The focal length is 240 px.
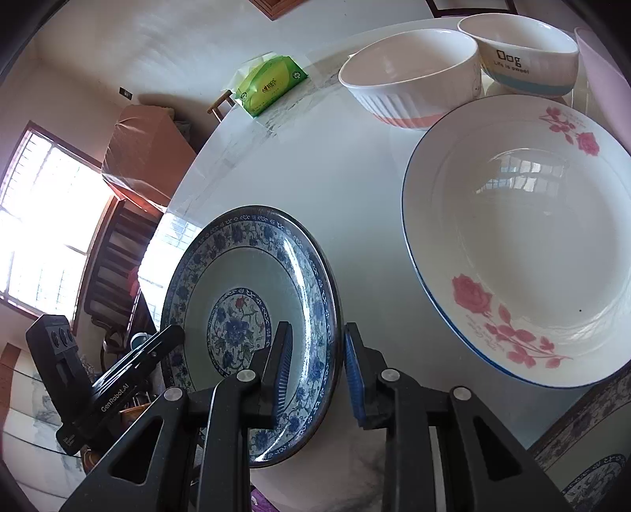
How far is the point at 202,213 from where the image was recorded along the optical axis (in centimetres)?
34.4

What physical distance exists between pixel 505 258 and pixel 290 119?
0.306m

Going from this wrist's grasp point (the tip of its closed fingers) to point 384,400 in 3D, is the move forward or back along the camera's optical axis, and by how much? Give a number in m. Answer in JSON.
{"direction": "back", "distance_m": 0.058}

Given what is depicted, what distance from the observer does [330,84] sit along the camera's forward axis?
0.889ft

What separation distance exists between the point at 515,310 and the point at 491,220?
0.051 m

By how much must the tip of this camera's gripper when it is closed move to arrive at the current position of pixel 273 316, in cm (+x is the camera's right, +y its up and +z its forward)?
(-2.8, 0.5, 2.8)

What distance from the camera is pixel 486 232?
10.5 centimetres

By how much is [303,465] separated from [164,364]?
0.151m

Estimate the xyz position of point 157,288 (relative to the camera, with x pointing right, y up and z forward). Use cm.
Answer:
(-28.4, -3.7, 37.1)

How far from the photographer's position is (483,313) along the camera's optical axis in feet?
0.290

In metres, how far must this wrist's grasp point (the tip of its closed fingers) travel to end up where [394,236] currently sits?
0.073

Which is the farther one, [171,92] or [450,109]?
[171,92]

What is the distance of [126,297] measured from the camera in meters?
2.134

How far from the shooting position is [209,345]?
0.185 meters

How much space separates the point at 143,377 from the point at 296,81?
47.2 centimetres

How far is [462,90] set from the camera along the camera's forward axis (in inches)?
3.34

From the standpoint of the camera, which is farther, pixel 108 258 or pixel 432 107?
pixel 108 258

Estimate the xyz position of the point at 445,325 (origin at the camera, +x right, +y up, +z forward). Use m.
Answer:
(0.064, -0.028, 0.105)

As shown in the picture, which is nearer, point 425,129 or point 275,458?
point 275,458

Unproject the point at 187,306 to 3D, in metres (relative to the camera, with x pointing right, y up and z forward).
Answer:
(-0.117, -0.035, 0.200)

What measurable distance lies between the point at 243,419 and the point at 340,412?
0.075m

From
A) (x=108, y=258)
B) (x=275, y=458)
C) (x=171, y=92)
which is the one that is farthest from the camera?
(x=108, y=258)

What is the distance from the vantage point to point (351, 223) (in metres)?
0.162

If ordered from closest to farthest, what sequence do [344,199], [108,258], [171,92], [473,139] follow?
[473,139], [344,199], [171,92], [108,258]

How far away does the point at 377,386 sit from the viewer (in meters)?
0.076

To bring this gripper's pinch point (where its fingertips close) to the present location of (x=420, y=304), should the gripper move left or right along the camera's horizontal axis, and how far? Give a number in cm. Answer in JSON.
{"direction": "right", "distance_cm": 5.4}

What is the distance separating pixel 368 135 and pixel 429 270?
146 mm
